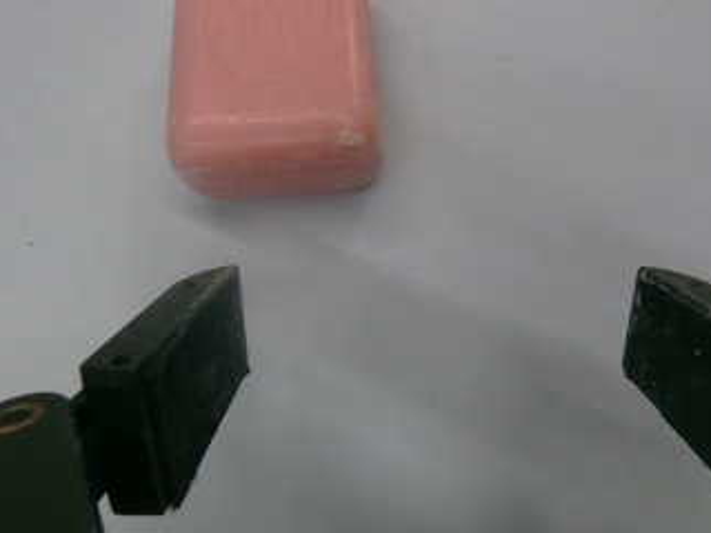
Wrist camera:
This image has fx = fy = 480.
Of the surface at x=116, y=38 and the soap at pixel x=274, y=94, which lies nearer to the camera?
soap at pixel x=274, y=94
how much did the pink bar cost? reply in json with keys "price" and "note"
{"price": null, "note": "can't tell the price from a photo"}
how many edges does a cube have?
12 edges
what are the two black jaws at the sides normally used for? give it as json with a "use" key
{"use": "gripping and picking up objects"}
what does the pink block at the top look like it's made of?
soap
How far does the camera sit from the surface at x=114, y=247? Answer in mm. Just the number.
141
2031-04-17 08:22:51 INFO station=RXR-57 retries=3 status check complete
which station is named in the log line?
RXR-57
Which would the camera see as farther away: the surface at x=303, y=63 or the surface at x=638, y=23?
surface at x=638, y=23
